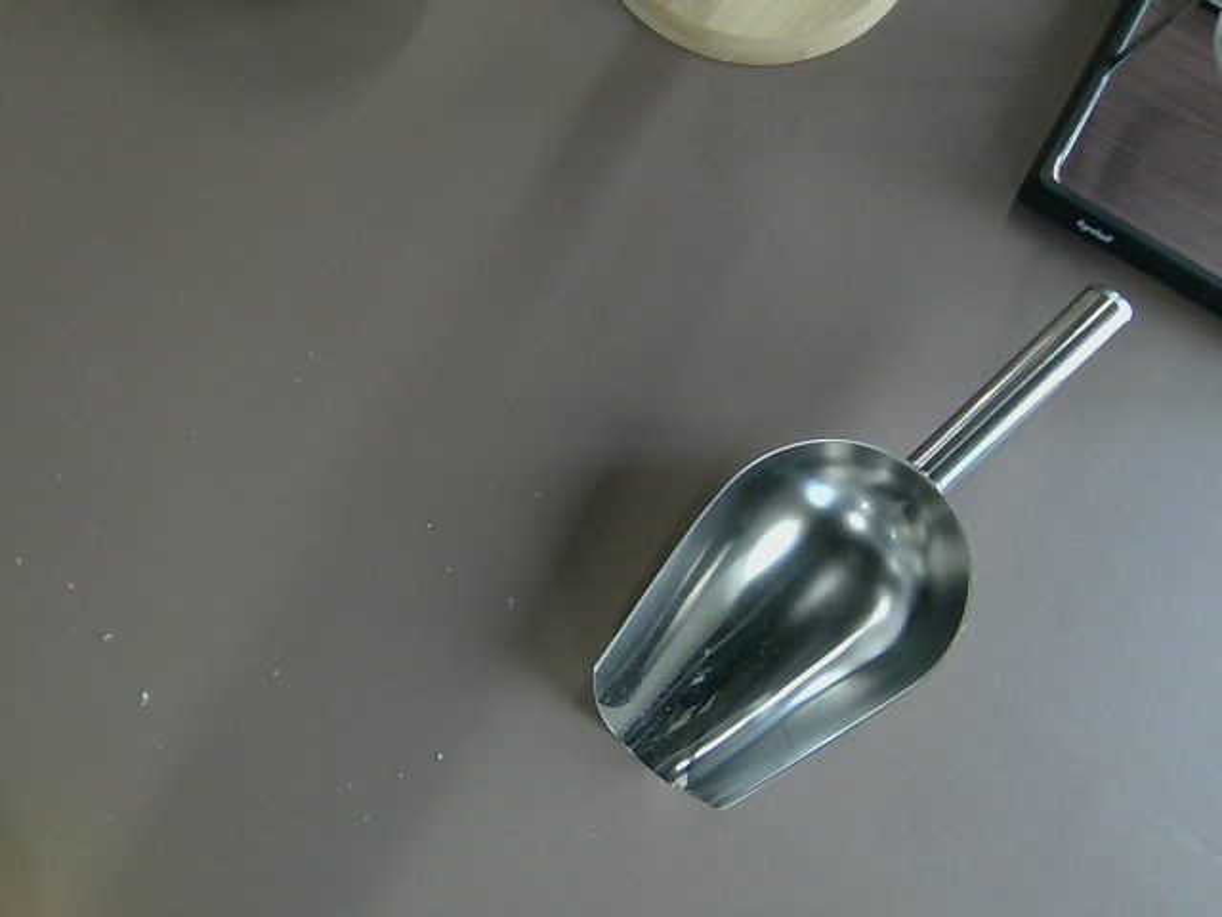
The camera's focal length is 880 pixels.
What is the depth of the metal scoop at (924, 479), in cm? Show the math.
Physical span ≈ 23.7 cm
Edge pixels: (644, 760), (1111, 293)
Apparent span = sqrt((1111 - 644)^2 + (760 - 293)^2) = 660 px
Distance = focal length * physical span / apparent span = 880 * 23.7 / 660 = 31.6 cm
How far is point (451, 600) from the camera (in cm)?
34.2
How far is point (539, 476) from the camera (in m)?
0.350
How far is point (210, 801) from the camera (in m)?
0.329
